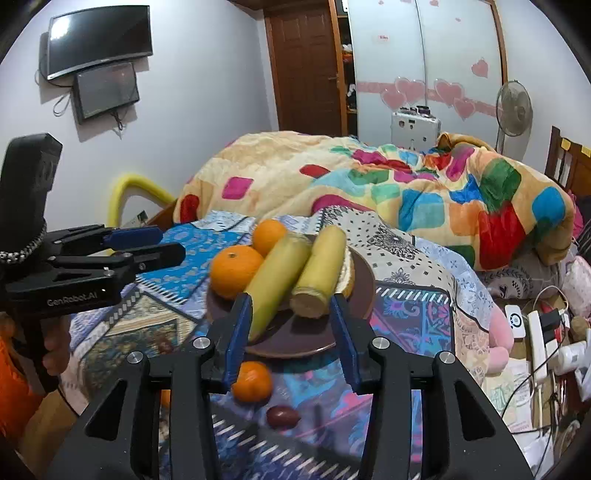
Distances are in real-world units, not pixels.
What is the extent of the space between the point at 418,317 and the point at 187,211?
74.3 cm

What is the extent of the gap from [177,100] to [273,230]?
1625 mm

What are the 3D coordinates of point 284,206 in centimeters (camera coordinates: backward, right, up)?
(-53.9, -1.0, 9.1)

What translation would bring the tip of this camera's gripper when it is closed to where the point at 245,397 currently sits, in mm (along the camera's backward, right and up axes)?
(-22, -36, -85)

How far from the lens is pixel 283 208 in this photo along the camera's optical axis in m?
0.533

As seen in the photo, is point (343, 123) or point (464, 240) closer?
point (464, 240)

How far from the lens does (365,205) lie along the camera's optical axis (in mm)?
492

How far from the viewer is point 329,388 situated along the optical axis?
17.0cm

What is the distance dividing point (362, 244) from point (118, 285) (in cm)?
35.3

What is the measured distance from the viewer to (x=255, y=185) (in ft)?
2.043

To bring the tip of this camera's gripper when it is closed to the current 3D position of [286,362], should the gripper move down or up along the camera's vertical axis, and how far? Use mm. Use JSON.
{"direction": "down", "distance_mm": 74}

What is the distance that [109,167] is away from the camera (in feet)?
3.074

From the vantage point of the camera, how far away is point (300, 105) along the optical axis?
2324 mm

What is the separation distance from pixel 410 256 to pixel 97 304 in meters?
0.347

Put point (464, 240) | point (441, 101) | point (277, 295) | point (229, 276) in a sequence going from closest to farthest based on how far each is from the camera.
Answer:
point (277, 295) → point (229, 276) → point (464, 240) → point (441, 101)

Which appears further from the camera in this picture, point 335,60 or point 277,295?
point 335,60

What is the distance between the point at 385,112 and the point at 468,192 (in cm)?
151.0

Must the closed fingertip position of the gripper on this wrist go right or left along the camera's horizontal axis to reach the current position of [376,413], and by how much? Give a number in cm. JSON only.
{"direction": "right", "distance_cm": 2.1}

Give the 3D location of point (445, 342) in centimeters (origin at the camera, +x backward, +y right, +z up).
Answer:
(-17.9, 16.2, -10.0)

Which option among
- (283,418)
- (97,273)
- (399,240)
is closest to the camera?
(97,273)

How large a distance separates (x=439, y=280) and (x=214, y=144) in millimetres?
1955

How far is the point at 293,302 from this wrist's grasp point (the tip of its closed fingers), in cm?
7.5

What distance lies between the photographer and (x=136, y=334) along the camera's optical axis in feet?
0.748

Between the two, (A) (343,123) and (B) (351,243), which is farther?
(A) (343,123)

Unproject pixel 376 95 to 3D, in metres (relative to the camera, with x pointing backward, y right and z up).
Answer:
(-1.527, 0.740, 1.261)

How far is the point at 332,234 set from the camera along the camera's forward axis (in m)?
0.255

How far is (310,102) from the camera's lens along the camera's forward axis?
226.2 centimetres
